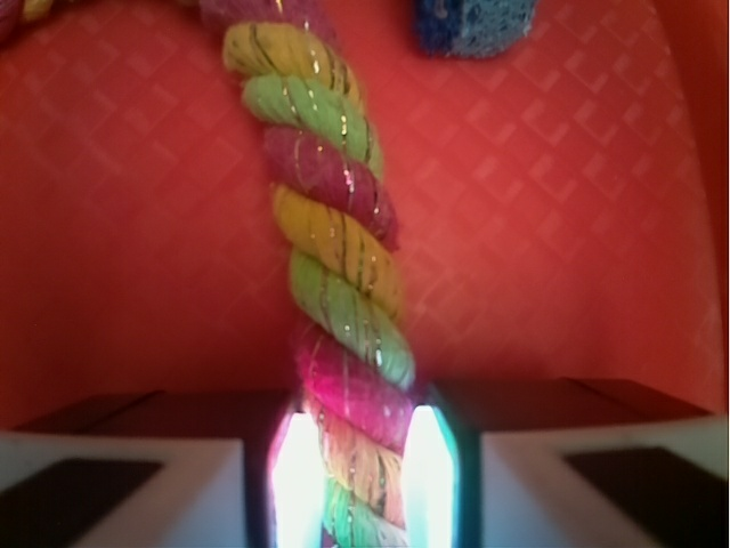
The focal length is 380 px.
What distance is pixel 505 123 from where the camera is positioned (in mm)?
73

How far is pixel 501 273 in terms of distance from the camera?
0.072 meters

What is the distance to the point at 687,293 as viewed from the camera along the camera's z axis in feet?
0.243

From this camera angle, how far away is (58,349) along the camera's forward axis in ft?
0.216

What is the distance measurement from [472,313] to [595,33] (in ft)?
0.221

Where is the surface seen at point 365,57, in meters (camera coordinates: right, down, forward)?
(0.004, -0.043, 0.072)

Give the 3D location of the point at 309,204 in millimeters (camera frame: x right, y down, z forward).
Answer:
(-6, -13, 64)

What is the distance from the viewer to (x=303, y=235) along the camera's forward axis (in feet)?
0.208

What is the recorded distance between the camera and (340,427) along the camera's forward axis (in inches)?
2.49

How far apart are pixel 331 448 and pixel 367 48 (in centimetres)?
7.4

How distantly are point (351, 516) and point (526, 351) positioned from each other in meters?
0.044

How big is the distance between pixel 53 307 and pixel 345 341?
54 millimetres

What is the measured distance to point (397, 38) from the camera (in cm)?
7.2

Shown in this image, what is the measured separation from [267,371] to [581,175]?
72 mm

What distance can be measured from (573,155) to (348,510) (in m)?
0.079

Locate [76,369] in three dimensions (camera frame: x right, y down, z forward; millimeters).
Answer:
(-49, 16, 66)

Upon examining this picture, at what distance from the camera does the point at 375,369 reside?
0.063 m

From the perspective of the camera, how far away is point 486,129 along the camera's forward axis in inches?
2.86
